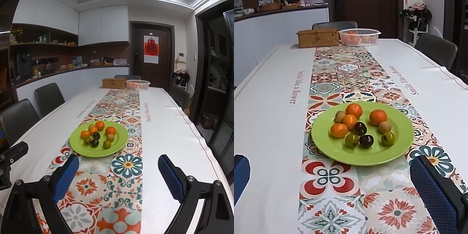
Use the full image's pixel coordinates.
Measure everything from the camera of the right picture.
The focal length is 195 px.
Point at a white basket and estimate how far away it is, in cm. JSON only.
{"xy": [359, 36], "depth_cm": 110.9}
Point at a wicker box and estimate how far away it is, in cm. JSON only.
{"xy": [318, 38], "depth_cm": 117.4}
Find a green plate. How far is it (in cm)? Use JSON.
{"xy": [401, 139], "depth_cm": 37.7}
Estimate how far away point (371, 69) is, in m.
0.789
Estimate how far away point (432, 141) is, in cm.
38.2
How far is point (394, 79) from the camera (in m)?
0.693
